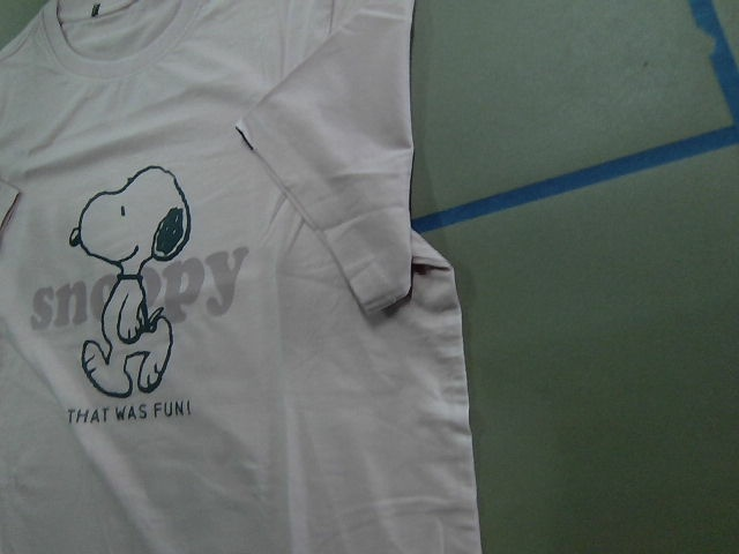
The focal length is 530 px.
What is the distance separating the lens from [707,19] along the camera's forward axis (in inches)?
10.94

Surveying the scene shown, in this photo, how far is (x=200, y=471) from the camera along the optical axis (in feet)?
1.145

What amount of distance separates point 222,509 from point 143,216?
21.9cm

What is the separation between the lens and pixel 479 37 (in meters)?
0.325

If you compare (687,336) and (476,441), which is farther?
(476,441)

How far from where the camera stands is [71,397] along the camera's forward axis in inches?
15.88

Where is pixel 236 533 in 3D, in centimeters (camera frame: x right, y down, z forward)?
(-8.4, 16.1, 33.2)

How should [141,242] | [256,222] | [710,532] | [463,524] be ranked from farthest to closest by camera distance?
[141,242]
[256,222]
[463,524]
[710,532]

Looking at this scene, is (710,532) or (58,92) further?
(58,92)

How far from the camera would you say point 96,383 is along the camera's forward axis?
395 millimetres

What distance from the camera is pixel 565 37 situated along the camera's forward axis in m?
0.305

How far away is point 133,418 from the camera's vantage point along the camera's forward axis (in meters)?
0.377

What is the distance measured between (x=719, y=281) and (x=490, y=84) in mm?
163

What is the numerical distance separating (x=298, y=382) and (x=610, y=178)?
0.215m

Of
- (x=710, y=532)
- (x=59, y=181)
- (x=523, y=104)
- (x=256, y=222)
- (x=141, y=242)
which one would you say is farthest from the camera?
(x=59, y=181)

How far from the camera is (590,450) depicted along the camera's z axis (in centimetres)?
26.6

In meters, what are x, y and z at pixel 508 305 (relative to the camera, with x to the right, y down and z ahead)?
(0.075, 0.016, 0.292)

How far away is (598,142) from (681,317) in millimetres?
101

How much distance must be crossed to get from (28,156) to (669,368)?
0.515 meters

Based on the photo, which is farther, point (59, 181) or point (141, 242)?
point (59, 181)

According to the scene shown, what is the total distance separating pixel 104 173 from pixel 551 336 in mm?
360

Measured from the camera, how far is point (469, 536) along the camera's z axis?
28.1 cm

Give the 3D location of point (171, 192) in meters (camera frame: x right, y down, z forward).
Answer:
(-0.149, -0.062, 0.398)
